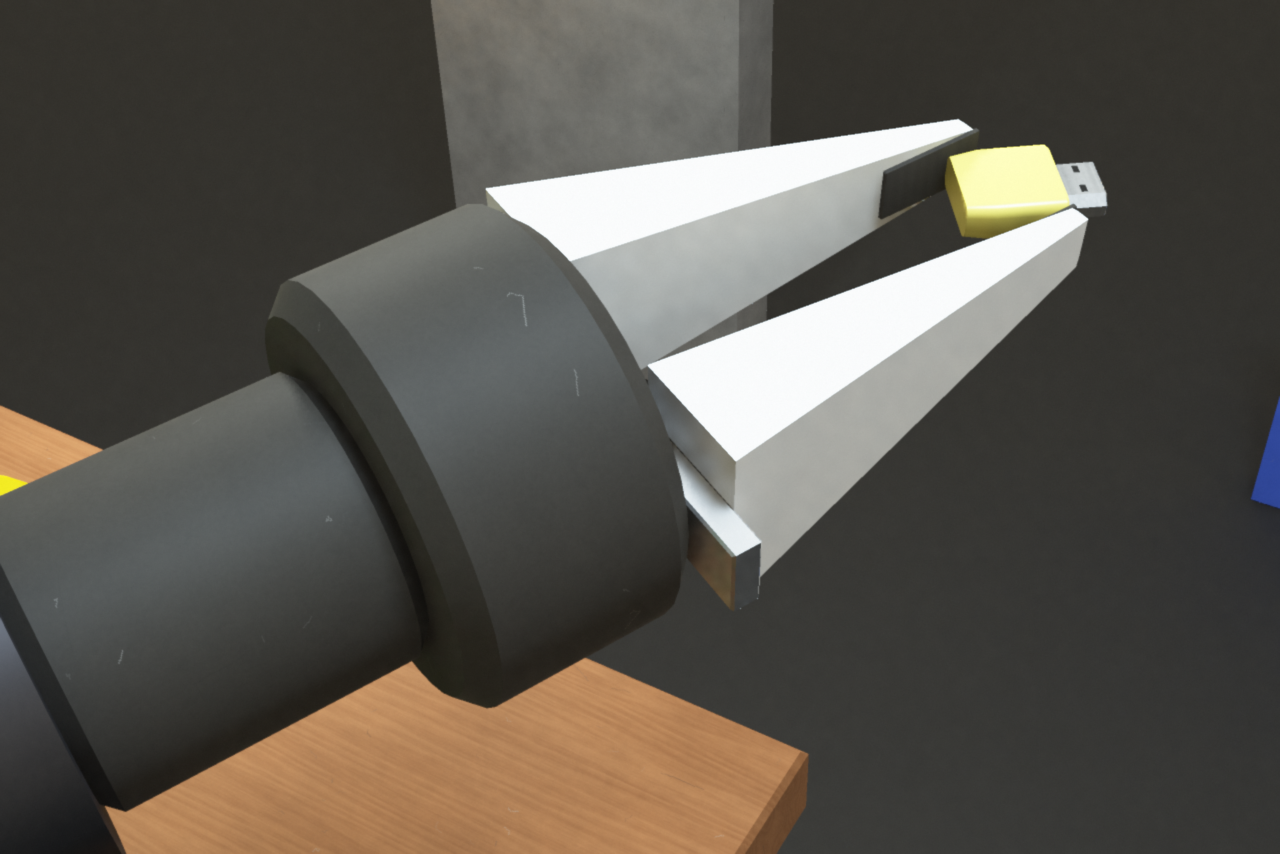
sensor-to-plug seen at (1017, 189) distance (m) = 0.331
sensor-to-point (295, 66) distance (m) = 2.262
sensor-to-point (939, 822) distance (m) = 1.264
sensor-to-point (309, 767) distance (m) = 0.504
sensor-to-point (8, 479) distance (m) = 0.559
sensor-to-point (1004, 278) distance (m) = 0.306
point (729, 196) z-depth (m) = 0.316
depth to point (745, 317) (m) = 1.595
